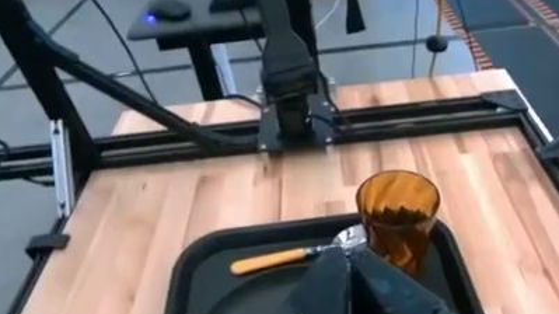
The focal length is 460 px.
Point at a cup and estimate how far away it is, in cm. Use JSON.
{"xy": [398, 196], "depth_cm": 53.0}
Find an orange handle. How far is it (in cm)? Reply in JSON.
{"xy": [258, 262], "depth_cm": 58.9}
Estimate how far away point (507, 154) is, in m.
0.699
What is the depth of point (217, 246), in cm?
61.6
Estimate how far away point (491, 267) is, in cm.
55.2
